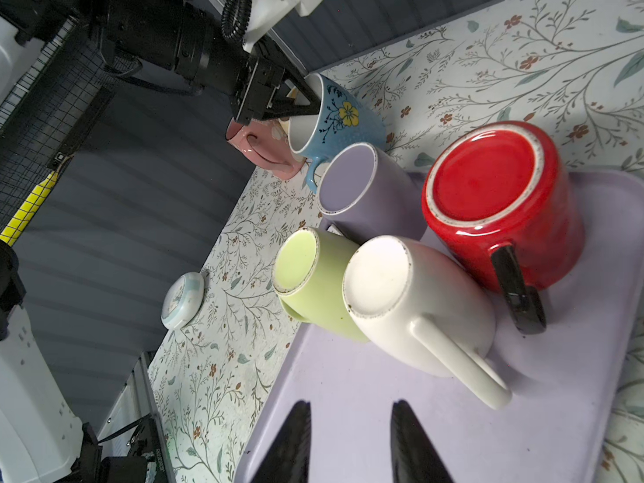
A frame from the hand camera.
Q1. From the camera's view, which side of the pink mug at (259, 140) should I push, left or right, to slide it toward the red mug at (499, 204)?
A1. Left.

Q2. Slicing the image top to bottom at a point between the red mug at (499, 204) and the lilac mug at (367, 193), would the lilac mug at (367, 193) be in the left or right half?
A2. Left.

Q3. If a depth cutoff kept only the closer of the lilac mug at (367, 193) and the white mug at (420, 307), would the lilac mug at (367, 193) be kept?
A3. No.

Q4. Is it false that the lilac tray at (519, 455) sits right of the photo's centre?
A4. No.

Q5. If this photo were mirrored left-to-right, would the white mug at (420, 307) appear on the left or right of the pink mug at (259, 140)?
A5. Left.

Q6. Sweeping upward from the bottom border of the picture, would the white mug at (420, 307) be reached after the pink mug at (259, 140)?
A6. No.

